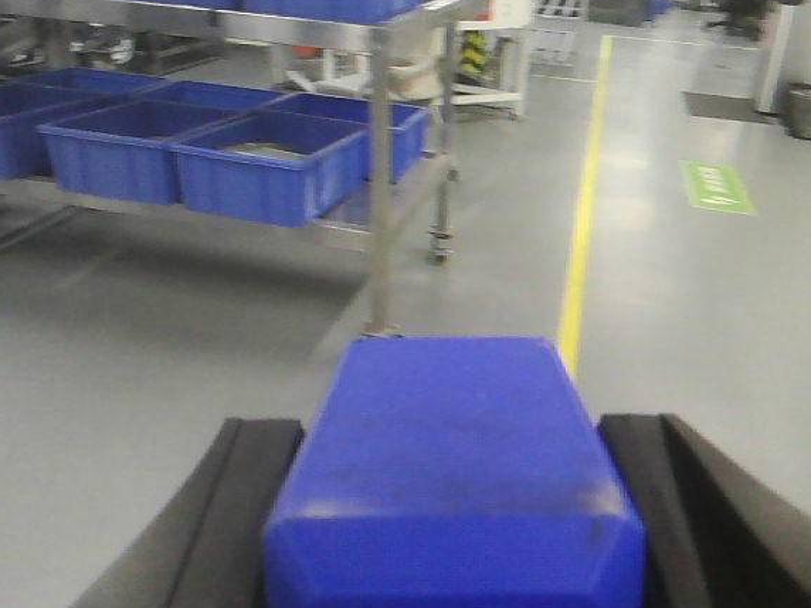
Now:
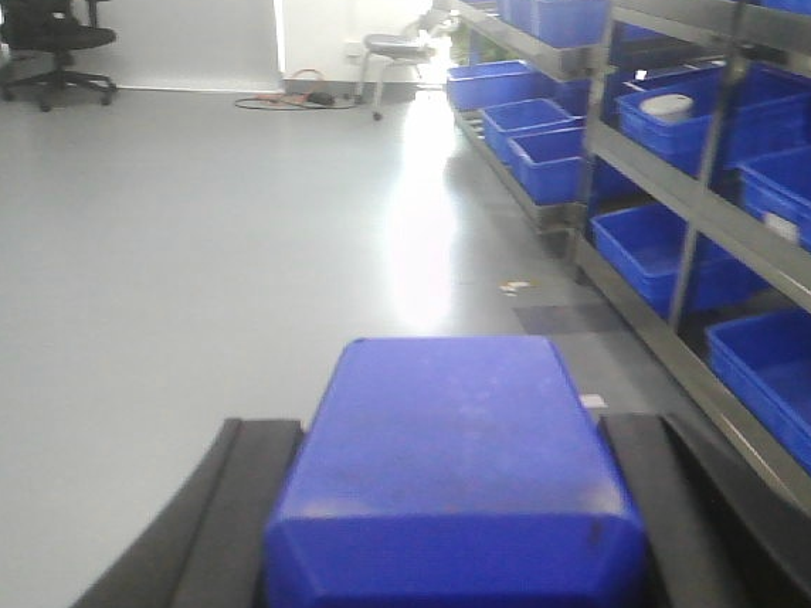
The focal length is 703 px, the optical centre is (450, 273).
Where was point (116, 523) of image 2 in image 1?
[74, 538]
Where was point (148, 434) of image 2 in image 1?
[102, 446]
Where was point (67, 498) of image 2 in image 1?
[21, 514]
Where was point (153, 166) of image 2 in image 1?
hidden
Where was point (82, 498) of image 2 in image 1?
[37, 514]
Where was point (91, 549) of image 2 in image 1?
[49, 564]
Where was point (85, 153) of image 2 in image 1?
hidden
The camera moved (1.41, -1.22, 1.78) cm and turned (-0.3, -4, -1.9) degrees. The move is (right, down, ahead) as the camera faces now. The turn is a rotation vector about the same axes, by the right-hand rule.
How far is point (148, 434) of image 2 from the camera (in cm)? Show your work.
Same point in image 1: (102, 446)
Lens distortion: small
With the camera's turn undone = (102, 446) rotated by (0.3, 4, 1.9) degrees = (156, 426)
Shift in x = 156 - 148 = 8 px, too small to triangulate
Depth ≈ 154.9 cm
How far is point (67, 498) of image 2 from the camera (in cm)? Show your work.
Same point in image 1: (21, 514)
Lens distortion: small
With the camera's turn undone = (21, 514) rotated by (0.3, 4, 1.9) degrees = (79, 488)
Shift in x = 79 - 67 = 12 px
Pixels from centre = 79 - 450 = -371 px
Depth = (focal length · move right - pixels from centre · move ahead) / shift = (703 · 1.41 - (-371) · 1.78) / 12 = (991.23 - (-660.38)) / 12 = 1651.61 / 12 = 137.6 cm
